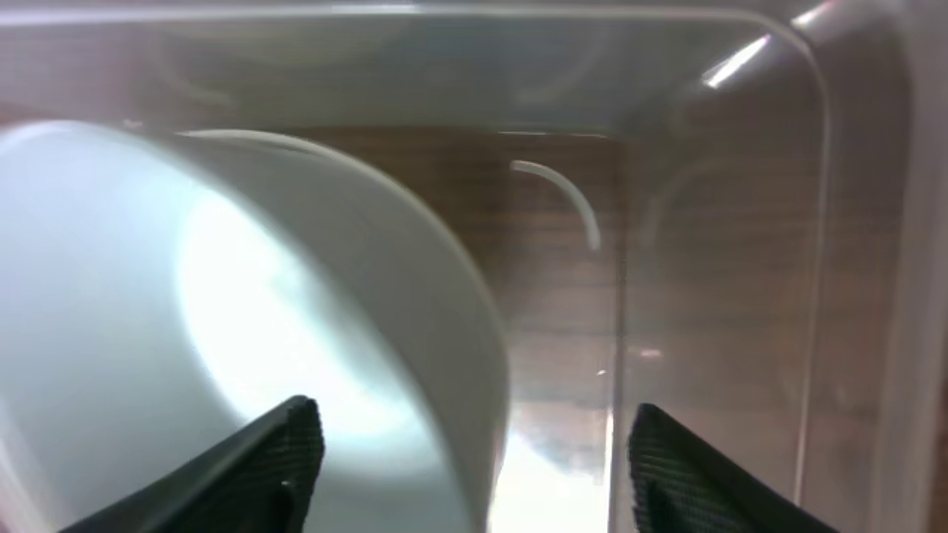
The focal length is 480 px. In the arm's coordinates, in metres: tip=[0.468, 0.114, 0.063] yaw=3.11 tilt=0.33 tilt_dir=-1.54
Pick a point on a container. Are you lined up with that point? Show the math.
Container: at (735, 119)
Going straight down, the gripper lands at: (474, 348)
Error right in the image ≈ 0.082 m
Error up in the image ≈ 0.076 m
Image right, in the arm's axes = (cos(yaw), sin(yaw)) = (cos(3.11), sin(3.11)) = (-1.000, 0.032)
Image up, in the arm's axes = (-sin(yaw), cos(yaw)) = (-0.032, -1.000)
Move = error right × image right + error up × image up = 0.082 × (-1.000, 0.032) + 0.076 × (-0.032, -1.000) = (-0.084, -0.073) m
New position = tip + move = (0.468, 0.114) + (-0.084, -0.073) = (0.384, 0.041) m
Length of the move = √((-0.084)² + (-0.073)²) = 0.111 m
Lined up (within 0.02 m)? 0.111 ≥ 0.02, so no
